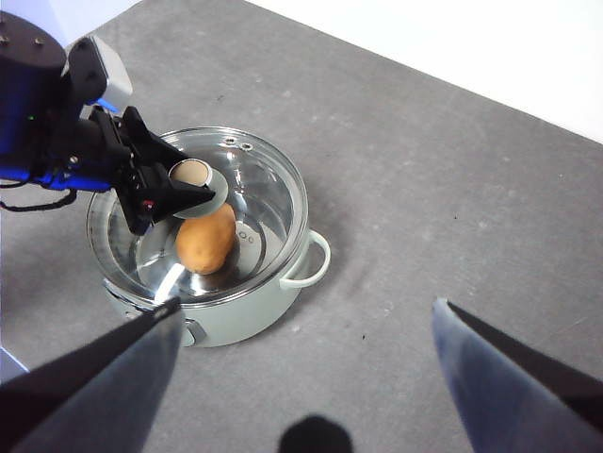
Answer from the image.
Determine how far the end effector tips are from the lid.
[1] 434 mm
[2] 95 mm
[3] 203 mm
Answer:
[1] 434 mm
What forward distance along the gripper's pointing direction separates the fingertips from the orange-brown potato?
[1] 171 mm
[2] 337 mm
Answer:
[2] 337 mm
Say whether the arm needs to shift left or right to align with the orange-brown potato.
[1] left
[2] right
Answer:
[1] left
